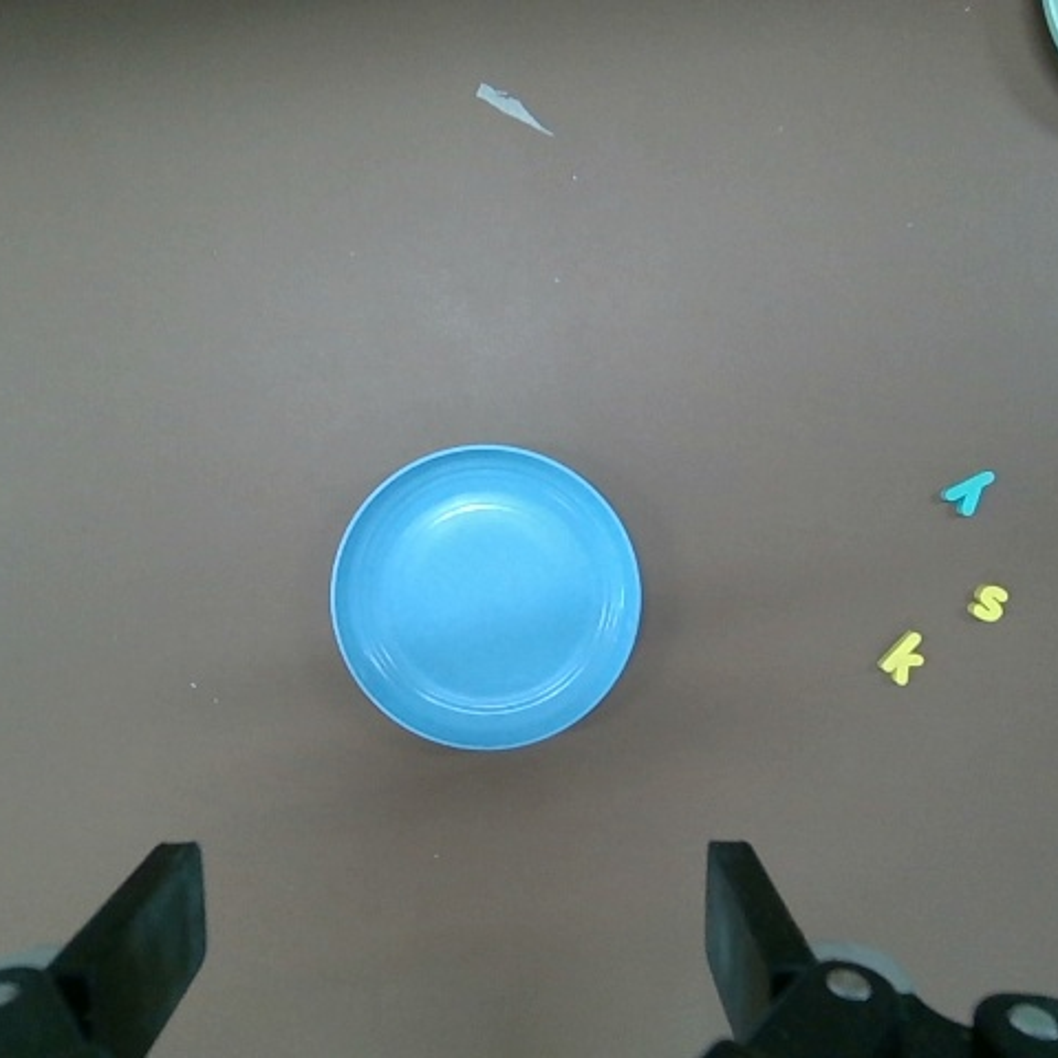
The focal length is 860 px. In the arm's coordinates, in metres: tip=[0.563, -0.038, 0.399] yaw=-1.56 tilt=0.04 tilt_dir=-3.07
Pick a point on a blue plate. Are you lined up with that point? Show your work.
Blue plate: pixel (486, 598)
Spot straight below the gripper: (494, 555)
Offset right in the image ≈ -0.006 m
Offset up in the image ≈ -0.028 m
Image right, in the arm's axes = (cos(yaw), sin(yaw)) = (cos(-1.56), sin(-1.56)) = (0.011, -1.000)
Image up, in the arm's axes = (-sin(yaw), cos(yaw)) = (1.000, 0.011)
Move = offset right × image right + offset up × image up = -0.006 × (0.011, -1.000) + (-0.028) × (1.000, 0.011) = (-0.028, 0.006) m
New position = tip + move = (0.563, -0.038) + (-0.028, 0.006) = (0.535, -0.032) m
Distance to move = √((-0.028)² + 0.006²) = 0.029 m
Lined up (within 0.02 m)? 0.029 ≥ 0.02, so no
